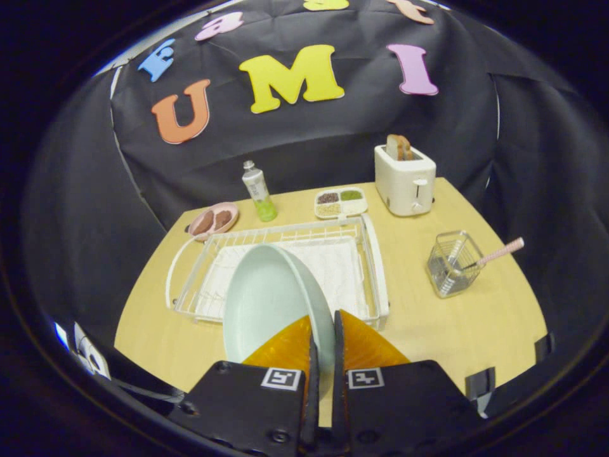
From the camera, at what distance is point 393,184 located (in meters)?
0.491

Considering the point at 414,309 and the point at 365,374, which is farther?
the point at 414,309

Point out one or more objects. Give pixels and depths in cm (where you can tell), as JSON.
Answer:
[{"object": "white wire dish rack", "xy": [376, 266]}, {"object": "wooden table", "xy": [464, 329], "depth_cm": 24.2}, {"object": "small wire basket", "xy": [452, 266]}, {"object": "small bottle", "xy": [258, 190], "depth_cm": 60.0}, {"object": "pink striped handle", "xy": [498, 252], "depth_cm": 22.1}, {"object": "pale green plate", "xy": [268, 298]}]

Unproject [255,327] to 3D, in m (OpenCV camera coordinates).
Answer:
(-0.065, 0.138, 0.221)

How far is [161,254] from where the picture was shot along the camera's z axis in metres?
0.663

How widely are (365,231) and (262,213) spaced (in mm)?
355

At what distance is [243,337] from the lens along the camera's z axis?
222 mm

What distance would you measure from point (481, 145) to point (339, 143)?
26.74 inches

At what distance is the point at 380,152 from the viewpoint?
55.3cm

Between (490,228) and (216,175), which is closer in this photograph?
(490,228)

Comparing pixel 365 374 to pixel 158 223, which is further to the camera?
pixel 158 223

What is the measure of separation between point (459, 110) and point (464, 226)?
602 mm

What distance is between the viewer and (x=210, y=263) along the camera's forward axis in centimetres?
53.4

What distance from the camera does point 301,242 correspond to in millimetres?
522

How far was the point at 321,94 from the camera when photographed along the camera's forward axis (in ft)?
1.898

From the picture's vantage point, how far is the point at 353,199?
661 millimetres

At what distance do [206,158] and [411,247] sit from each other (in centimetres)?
85.5

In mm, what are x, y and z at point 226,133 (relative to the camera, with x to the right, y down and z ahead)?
(-326, -432, 691)
